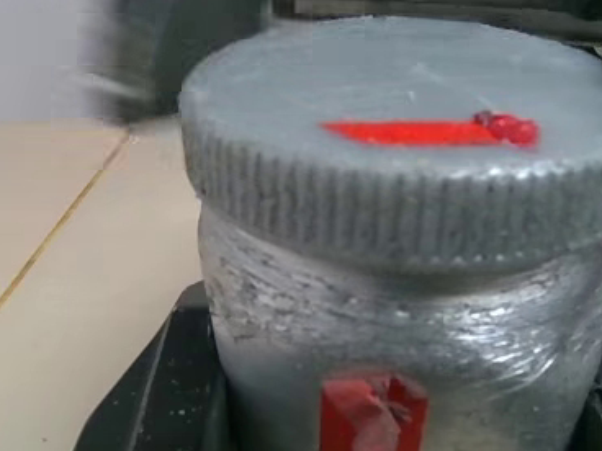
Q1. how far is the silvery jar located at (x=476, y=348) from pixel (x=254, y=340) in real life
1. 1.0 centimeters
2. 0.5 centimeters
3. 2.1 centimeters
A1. 3. 2.1 centimeters

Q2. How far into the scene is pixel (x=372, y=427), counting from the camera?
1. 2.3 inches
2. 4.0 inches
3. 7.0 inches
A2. 1. 2.3 inches

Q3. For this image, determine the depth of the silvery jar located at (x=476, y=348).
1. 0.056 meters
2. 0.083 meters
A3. 1. 0.056 meters

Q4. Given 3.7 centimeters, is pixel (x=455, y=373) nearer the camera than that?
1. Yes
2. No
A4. 2. No

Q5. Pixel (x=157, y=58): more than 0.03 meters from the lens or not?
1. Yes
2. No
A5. 1. Yes

